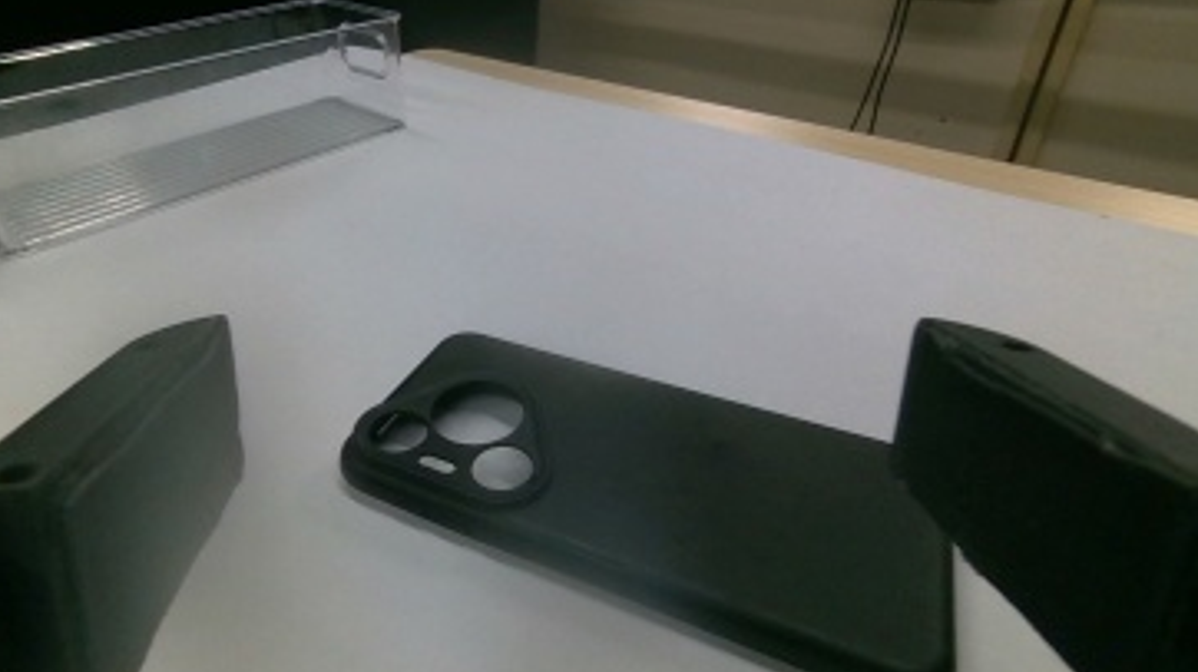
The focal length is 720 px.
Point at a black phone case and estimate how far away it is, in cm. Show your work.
Position in the image: (713, 504)
Edge pixels: (406, 382), (950, 599)
Apparent size = √((950 - 406)² + (599 - 382)²) = 586 px
Real size ≈ 16.1 cm
Distance = focal length × real size / apparent size = 720 × 16.1 / 586 = 19.8 cm
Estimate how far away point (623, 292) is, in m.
0.306
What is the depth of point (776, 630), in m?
0.167
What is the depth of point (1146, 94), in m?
1.163
